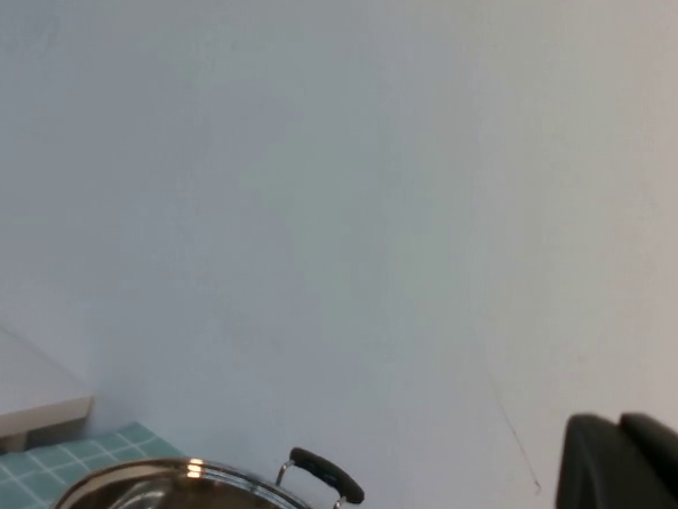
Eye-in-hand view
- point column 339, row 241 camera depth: 713 millimetres
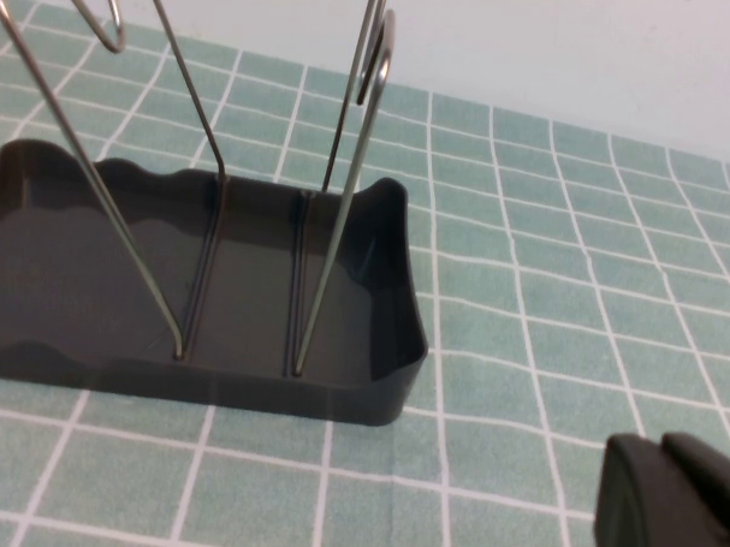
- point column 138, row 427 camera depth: 379 millimetres
